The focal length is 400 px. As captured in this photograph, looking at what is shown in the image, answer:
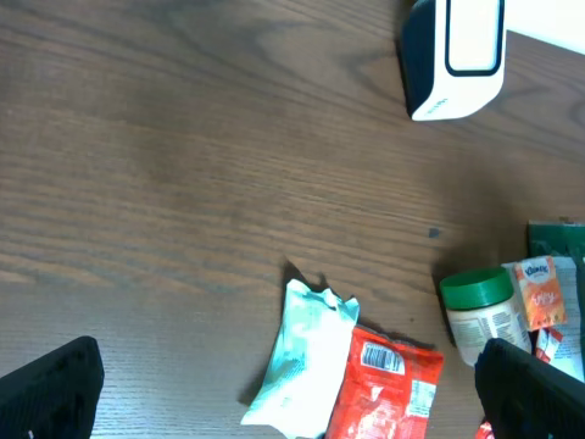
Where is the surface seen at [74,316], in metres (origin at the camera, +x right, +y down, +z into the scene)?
(-0.175, 0.078, 0.313)

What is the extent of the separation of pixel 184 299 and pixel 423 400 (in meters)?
0.239

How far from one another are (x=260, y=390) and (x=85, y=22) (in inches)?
14.25

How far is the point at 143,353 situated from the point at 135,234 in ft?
0.325

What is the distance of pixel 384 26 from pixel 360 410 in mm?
404

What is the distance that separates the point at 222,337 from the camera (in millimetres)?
348

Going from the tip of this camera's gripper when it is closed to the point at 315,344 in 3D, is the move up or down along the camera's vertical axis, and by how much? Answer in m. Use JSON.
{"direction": "down", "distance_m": 0.074}

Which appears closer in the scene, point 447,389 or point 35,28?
point 35,28

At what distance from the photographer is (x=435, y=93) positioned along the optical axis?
1.283 ft

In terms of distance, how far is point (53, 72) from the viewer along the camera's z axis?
0.331 m

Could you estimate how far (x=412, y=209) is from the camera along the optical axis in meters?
0.430

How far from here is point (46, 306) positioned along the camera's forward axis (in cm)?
30.7

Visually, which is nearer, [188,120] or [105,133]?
[105,133]

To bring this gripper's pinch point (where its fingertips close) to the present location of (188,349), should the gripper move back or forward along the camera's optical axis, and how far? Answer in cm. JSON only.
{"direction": "forward", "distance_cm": 24.3}

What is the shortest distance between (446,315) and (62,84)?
0.433m

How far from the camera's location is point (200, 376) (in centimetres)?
33.8

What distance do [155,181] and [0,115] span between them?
0.429 feet

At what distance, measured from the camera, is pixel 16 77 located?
0.321 m

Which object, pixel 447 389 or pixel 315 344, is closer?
pixel 315 344

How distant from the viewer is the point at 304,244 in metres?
0.384

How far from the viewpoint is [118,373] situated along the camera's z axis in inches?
12.52

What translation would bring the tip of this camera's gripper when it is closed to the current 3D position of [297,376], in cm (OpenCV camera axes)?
(0.7, 9.8, 23.8)

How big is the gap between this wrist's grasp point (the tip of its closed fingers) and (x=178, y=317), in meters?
0.266

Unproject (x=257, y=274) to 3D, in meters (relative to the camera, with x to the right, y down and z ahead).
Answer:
(-0.032, 0.051, 0.366)

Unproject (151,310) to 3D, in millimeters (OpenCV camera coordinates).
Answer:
(-119, 77, 332)
